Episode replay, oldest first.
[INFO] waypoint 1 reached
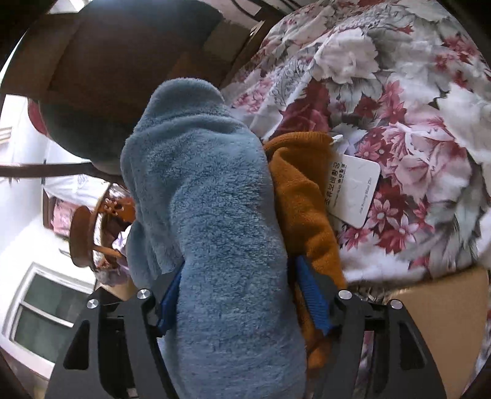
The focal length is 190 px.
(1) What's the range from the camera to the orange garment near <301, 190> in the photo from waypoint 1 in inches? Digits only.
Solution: 4.5
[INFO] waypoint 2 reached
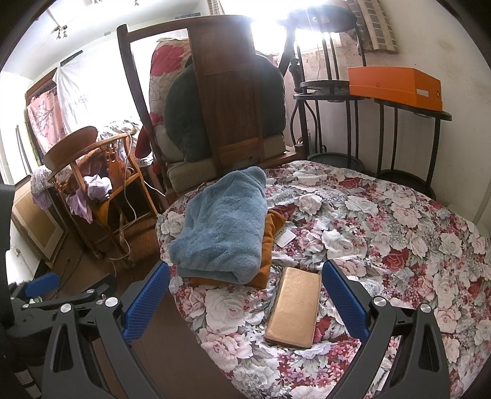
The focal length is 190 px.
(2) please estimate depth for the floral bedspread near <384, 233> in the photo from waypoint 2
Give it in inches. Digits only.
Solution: 15.5
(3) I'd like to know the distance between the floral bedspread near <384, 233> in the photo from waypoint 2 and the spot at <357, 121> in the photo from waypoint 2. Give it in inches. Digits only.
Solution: 30.6
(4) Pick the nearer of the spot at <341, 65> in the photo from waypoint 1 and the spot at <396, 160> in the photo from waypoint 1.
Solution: spot at <396, 160> in the photo from waypoint 1
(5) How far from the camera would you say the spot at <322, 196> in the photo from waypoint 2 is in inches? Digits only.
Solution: 20.0
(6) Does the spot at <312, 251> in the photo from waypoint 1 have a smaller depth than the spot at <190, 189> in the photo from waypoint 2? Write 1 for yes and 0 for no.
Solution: 1
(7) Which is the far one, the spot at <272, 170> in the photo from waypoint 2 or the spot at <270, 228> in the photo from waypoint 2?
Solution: spot at <272, 170> in the photo from waypoint 2
